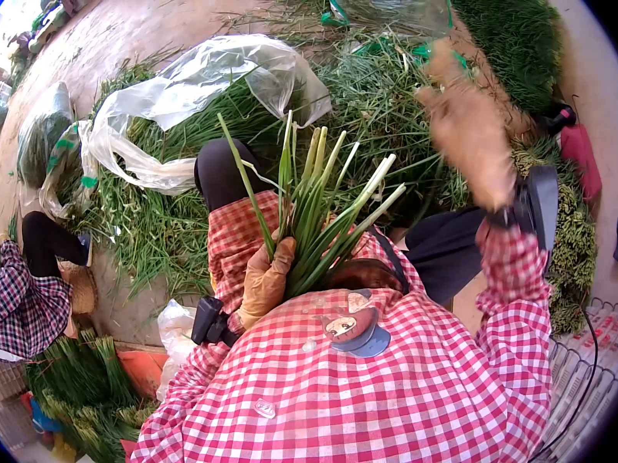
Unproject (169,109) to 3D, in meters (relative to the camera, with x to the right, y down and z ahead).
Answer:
(-0.345, -0.303, 0.463)

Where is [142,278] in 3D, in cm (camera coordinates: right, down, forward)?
(-65.5, 19.5, 76.4)

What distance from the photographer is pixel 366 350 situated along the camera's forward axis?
0.197 meters

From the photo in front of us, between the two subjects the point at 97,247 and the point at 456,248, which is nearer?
the point at 456,248

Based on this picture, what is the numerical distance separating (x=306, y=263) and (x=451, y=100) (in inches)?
9.60

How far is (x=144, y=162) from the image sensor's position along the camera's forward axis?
0.459m

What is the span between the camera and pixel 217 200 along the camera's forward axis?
35.6cm

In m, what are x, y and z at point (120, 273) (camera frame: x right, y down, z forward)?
(-0.799, 0.191, 0.777)

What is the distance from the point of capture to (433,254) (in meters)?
0.449

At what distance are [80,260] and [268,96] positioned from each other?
114.5cm

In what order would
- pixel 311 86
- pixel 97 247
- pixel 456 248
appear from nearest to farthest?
pixel 456 248 → pixel 311 86 → pixel 97 247

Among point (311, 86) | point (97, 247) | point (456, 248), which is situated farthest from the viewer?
point (97, 247)

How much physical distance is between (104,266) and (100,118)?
772mm

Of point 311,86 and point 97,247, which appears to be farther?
point 97,247

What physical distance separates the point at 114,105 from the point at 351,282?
2.039 ft

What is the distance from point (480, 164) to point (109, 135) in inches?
28.12

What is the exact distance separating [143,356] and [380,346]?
3.479ft

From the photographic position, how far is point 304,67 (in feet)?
1.632

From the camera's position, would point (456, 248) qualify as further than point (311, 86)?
No

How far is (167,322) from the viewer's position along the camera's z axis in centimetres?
67.3

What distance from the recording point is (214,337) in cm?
28.0

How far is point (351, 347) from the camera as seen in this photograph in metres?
0.196

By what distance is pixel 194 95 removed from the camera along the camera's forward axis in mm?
512
